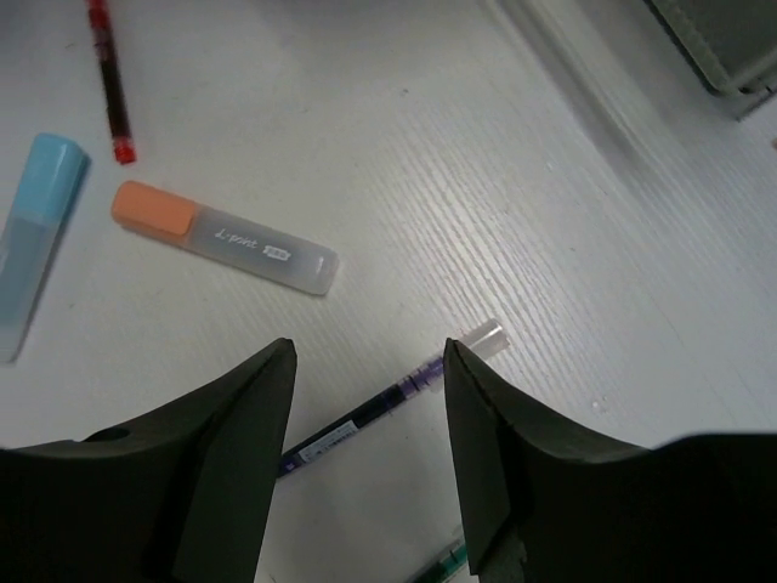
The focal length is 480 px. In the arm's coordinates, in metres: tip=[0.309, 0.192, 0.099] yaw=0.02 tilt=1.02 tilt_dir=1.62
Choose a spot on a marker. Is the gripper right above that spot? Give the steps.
Marker: at (487, 339)
Going straight down, the gripper lands at: (384, 356)
Error right in the image ≈ 0.050 m
Error up in the image ≈ 0.008 m
Image right, in the arm's axes = (cos(yaw), sin(yaw)) = (cos(0.02), sin(0.02)) = (1.000, 0.020)
Image up, in the arm's axes = (-sin(yaw), cos(yaw)) = (-0.020, 1.000)
Move = error right × image right + error up × image up = 0.050 × (1.000, 0.020) + 0.008 × (-0.020, 1.000) = (0.050, 0.009) m
New position = tip + move = (0.309, 0.192) + (0.050, 0.009) = (0.359, 0.201) m
Length of the move = √(0.050² + 0.009²) = 0.051 m
Lined up (within 0.02 m)? 0.051 ≥ 0.02, so no
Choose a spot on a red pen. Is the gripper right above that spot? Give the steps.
Red pen: at (106, 66)
Going straight down, the gripper lands at: (384, 356)
Error right in the image ≈ -0.150 m
Error up in the image ≈ 0.153 m
Image right, in the arm's axes = (cos(yaw), sin(yaw)) = (cos(0.02), sin(0.02)) = (1.000, 0.020)
Image up, in the arm's axes = (-sin(yaw), cos(yaw)) = (-0.020, 1.000)
Move = error right × image right + error up × image up = -0.150 × (1.000, 0.020) + 0.153 × (-0.020, 1.000) = (-0.153, 0.150) m
New position = tip + move = (0.309, 0.192) + (-0.153, 0.150) = (0.156, 0.342) m
Length of the move = √((-0.153)² + 0.150²) = 0.214 m
Lined up (within 0.02 m)? 0.214 ≥ 0.02, so no
